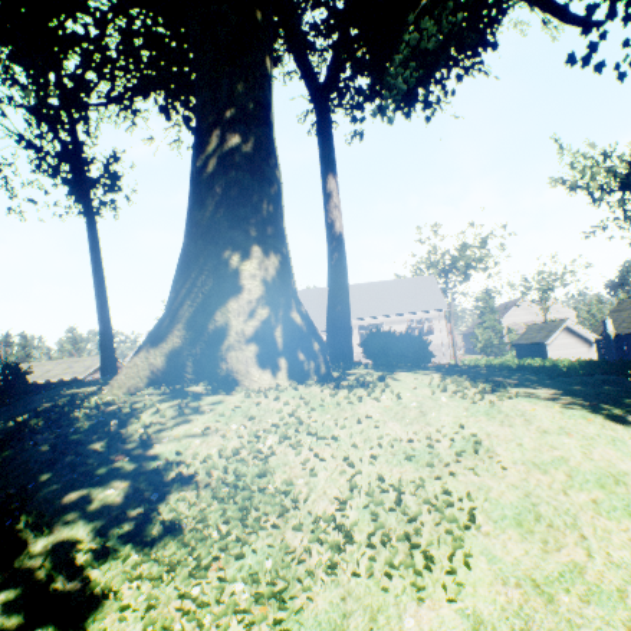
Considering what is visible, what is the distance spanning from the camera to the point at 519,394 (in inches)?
326

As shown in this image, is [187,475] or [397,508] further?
[187,475]

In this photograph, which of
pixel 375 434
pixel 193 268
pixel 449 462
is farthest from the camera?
pixel 193 268

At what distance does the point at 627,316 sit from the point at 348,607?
208 ft

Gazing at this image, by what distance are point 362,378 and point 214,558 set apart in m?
5.37

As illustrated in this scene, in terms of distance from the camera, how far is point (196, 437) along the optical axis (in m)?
6.82

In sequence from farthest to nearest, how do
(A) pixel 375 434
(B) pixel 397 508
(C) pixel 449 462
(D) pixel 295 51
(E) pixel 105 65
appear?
(E) pixel 105 65
(D) pixel 295 51
(A) pixel 375 434
(C) pixel 449 462
(B) pixel 397 508

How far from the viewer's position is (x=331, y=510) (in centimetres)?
479

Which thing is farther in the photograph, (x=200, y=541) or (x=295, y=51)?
(x=295, y=51)

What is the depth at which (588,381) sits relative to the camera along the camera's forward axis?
32.1 ft

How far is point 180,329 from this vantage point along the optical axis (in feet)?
30.7

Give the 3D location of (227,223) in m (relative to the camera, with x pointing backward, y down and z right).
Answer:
(-9.00, -1.81, -1.71)

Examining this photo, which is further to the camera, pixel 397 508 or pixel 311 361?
pixel 311 361

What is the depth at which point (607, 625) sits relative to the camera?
323 cm

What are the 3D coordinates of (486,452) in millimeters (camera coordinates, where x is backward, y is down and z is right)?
(-5869, 1739, 2193)

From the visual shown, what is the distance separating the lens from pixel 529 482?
5.15 metres

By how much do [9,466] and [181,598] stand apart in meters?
4.95

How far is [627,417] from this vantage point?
7.16m

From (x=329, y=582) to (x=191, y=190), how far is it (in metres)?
7.88

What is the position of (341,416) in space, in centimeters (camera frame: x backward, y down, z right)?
(-706, 153, 40)

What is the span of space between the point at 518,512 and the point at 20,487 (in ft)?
19.6

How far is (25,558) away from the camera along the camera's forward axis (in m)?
4.98

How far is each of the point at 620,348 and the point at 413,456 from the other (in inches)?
2332
